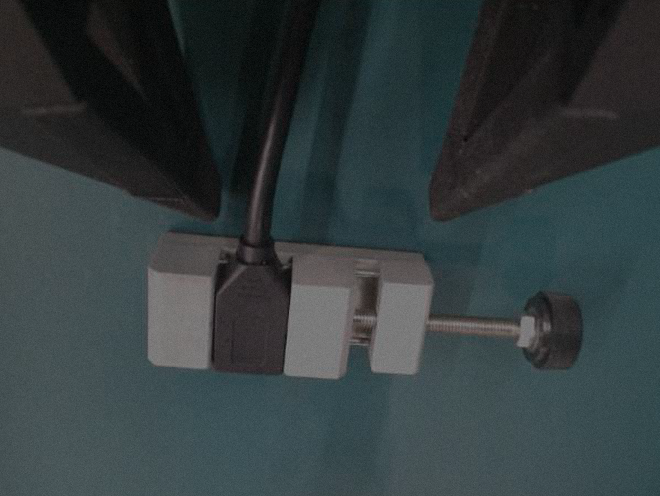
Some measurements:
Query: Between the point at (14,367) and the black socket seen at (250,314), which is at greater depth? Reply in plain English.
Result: Probably the point at (14,367).
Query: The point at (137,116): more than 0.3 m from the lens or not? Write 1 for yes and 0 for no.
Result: 0
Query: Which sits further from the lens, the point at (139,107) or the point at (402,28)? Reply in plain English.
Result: The point at (402,28) is farther.
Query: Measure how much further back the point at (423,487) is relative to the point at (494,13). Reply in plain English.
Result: 0.082 m more distance.
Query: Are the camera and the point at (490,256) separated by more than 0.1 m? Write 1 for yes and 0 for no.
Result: 1
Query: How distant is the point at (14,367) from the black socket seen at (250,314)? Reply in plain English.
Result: They're about 0.074 m apart.
